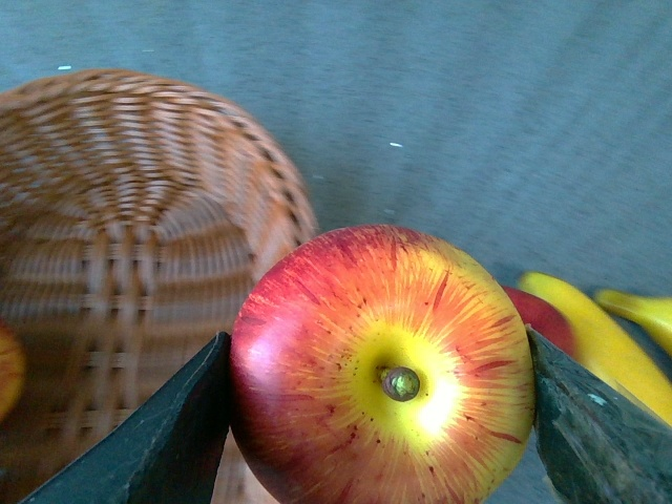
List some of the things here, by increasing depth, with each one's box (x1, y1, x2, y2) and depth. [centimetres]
yellow banana: [519, 272, 672, 426], 23.7 cm
brown wicker basket: [0, 69, 316, 503], 26.3 cm
yellow banana: [594, 289, 672, 356], 27.1 cm

